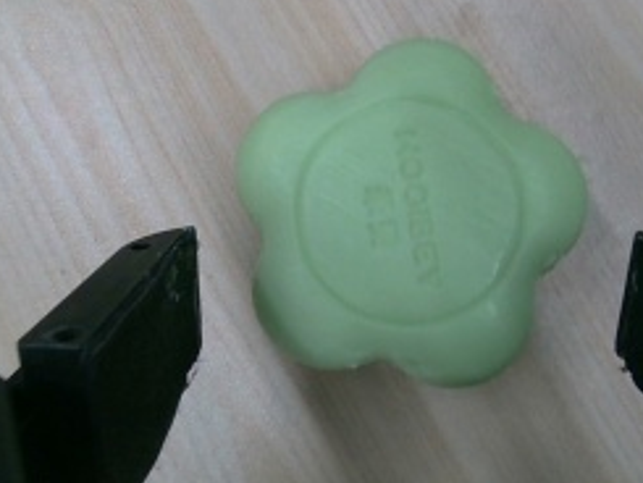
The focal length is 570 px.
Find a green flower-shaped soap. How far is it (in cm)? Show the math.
Position in the image: (413, 195)
Edge pixels: (240, 184), (578, 233)
Apparent span = sqrt((578 - 240)**2 + (233 - 184)**2) = 342 px
Real span ~ 6.1 cm
Distance = focal length * real span / apparent span = 570 * 6.1 / 342 = 10.2 cm
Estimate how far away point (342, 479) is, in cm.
13.2
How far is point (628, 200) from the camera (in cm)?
13.4
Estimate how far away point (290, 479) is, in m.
0.132
